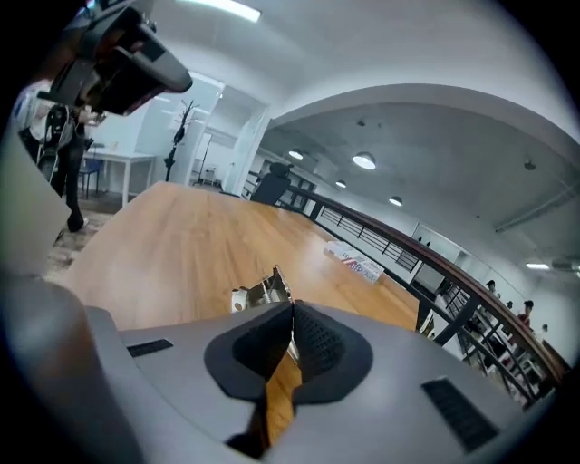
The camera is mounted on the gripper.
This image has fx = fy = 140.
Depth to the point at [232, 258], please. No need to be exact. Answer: 0.3 m
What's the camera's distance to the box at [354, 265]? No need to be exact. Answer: 0.5 m
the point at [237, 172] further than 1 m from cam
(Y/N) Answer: Y
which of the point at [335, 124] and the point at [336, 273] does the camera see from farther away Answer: the point at [335, 124]
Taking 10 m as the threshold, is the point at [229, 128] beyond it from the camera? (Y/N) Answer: N
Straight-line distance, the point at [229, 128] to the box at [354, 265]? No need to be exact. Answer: 6.4 m
